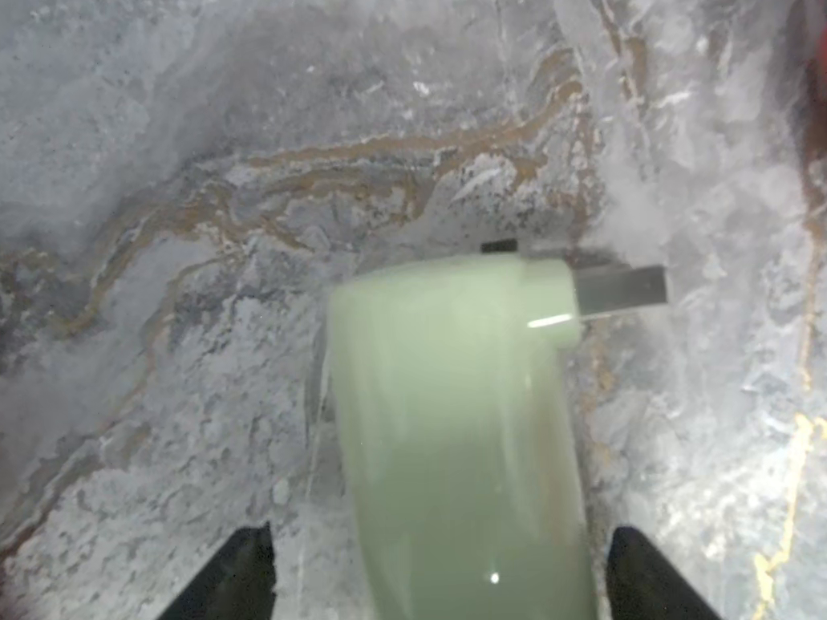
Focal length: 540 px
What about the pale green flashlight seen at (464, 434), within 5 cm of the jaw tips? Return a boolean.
True

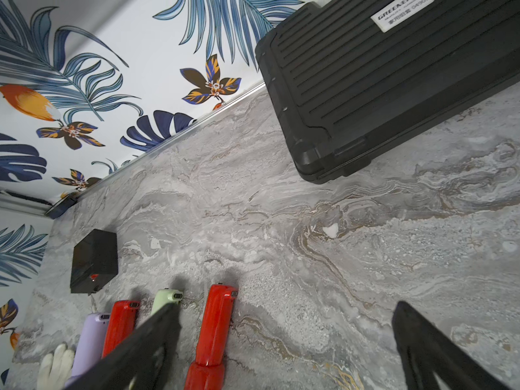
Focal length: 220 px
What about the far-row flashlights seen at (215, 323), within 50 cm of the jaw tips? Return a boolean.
True

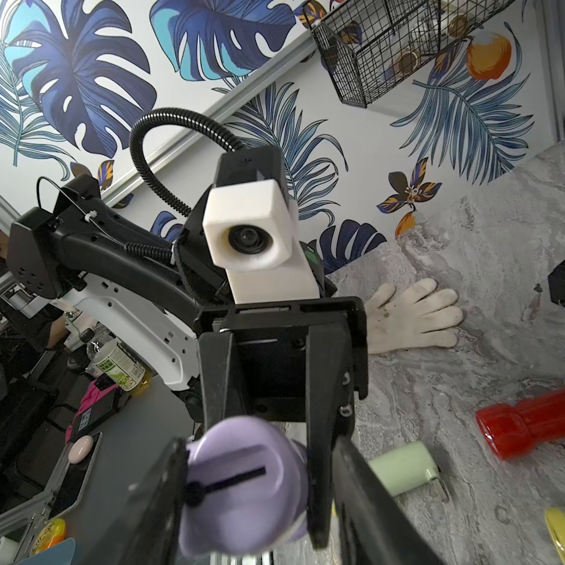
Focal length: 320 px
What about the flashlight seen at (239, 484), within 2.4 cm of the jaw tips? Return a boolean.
True

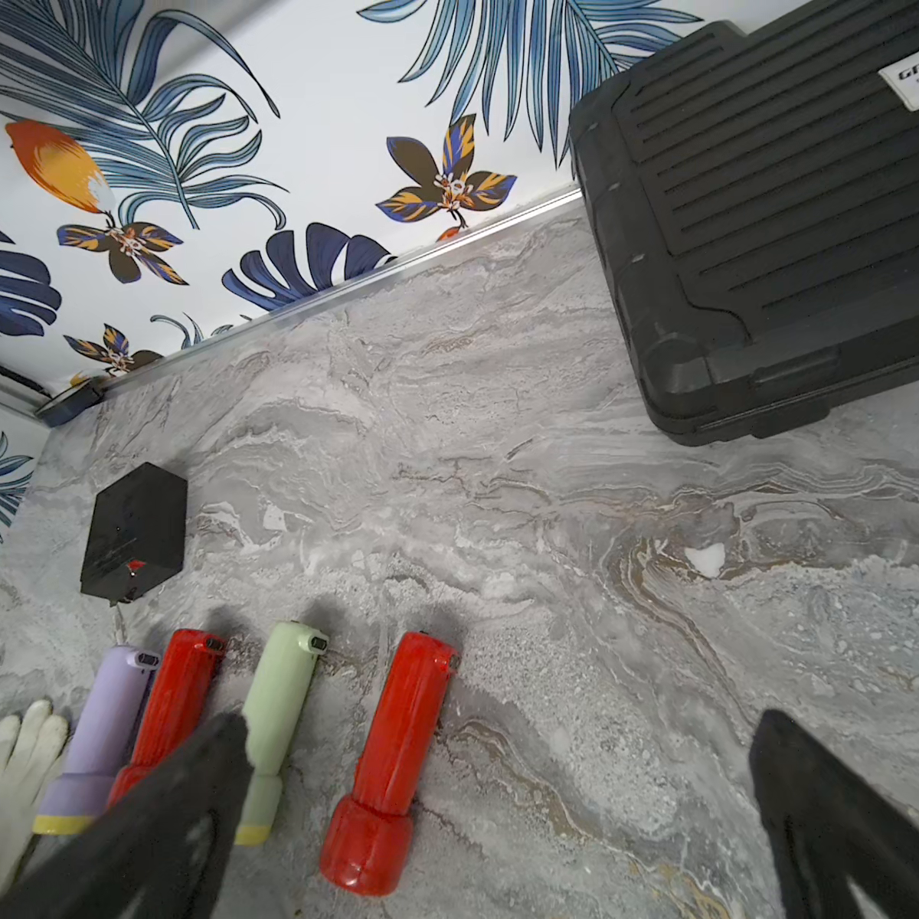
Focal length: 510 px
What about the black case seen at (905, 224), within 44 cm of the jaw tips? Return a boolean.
True

